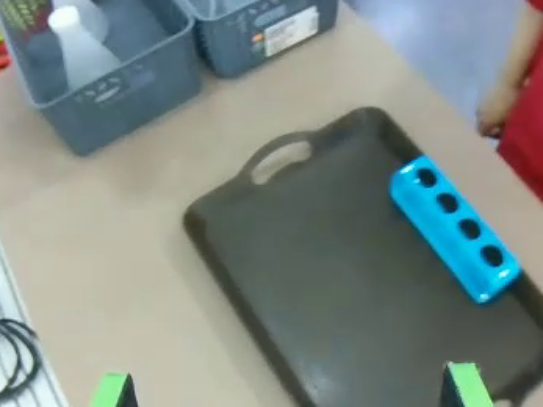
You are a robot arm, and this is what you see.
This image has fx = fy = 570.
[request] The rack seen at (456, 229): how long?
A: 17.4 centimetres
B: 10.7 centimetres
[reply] A
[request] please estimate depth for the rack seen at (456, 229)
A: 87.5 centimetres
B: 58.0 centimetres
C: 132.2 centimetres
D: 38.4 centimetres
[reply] B
